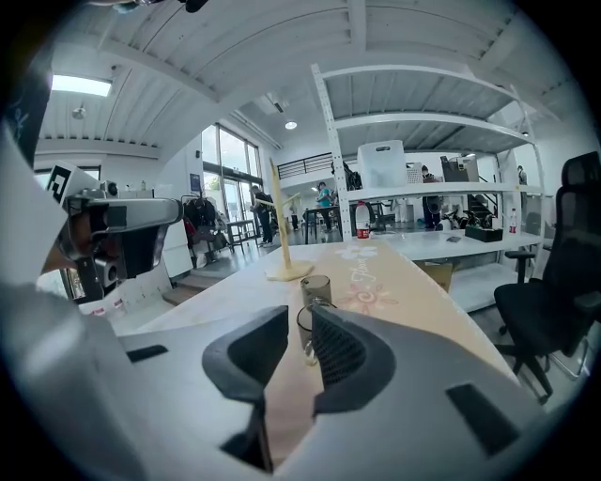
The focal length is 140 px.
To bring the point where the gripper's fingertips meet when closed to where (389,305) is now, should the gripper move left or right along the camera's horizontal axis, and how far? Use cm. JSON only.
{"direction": "right", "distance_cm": 16.3}

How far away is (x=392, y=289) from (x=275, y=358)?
0.269 m

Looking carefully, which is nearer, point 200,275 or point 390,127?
point 390,127

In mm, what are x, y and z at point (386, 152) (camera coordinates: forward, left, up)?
(603, -453, 441)

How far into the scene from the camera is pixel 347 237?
0.769 meters

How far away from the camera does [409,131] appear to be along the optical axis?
0.684 m

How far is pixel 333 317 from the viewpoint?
0.267 feet

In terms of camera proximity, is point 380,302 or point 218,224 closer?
point 380,302

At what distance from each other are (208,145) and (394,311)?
5051 mm

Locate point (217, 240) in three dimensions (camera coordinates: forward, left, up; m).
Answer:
(3.079, 1.930, -0.080)

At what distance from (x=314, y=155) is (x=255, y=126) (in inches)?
106.44

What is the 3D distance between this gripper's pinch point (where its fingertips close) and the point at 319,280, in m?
0.158

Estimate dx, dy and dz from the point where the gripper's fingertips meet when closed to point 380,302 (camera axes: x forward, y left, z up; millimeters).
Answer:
(118, -156, -64)

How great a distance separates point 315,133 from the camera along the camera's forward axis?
541.5 centimetres

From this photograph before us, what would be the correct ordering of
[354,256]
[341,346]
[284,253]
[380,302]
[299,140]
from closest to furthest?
[341,346] → [380,302] → [284,253] → [354,256] → [299,140]

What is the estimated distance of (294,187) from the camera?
6310mm

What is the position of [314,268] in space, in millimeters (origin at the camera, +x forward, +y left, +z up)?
(449, -48, -99)

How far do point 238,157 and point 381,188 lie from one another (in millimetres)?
5320

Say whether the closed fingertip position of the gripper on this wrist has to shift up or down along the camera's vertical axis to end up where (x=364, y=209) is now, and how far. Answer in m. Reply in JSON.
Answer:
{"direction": "up", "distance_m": 0.262}

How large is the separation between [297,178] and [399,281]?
6.607m

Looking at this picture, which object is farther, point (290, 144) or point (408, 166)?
point (290, 144)

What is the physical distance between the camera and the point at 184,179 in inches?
101.18

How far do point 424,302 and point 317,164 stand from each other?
21.711ft

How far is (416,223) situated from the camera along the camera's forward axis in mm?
3407

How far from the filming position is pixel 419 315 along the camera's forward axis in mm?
164

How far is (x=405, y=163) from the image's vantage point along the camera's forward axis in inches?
23.08

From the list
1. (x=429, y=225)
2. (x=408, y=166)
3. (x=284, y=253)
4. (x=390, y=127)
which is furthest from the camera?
(x=429, y=225)
